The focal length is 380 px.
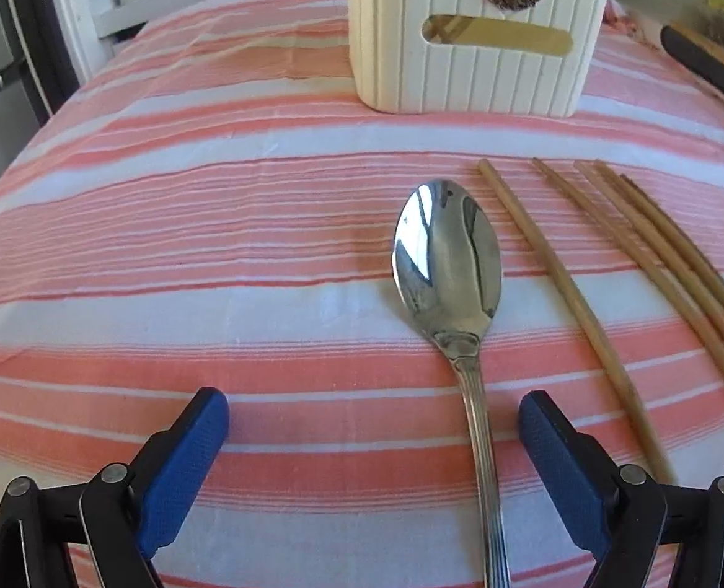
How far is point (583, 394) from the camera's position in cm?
11.3

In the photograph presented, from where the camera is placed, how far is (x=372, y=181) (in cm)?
17.7

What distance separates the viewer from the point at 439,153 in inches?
7.44

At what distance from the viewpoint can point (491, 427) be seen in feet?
0.360

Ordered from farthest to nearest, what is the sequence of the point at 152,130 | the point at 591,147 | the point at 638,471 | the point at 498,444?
1. the point at 152,130
2. the point at 591,147
3. the point at 498,444
4. the point at 638,471

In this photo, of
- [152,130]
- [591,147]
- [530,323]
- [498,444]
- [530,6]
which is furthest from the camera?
[152,130]

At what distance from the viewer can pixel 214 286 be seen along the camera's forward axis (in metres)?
0.144

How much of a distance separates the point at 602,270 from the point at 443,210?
79 millimetres

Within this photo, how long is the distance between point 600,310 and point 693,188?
16.5 cm

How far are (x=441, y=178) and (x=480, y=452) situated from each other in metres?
0.128

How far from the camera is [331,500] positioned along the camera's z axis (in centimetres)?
9.9

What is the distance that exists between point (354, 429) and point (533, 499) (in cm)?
6.0

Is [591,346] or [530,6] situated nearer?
[591,346]

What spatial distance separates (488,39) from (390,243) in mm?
141

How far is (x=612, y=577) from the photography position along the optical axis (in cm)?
3.9

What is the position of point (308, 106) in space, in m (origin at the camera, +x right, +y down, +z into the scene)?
(-0.035, -0.119, 0.223)

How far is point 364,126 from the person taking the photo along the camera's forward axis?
0.205 m

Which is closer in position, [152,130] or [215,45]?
[152,130]

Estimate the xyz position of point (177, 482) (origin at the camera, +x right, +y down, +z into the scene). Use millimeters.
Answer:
(-44, 45, 76)

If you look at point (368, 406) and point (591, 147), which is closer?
point (368, 406)

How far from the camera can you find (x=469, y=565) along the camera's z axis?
85mm

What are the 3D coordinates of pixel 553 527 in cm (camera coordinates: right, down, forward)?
(5.7, 7.1, 8.9)

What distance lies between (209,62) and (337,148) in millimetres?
207
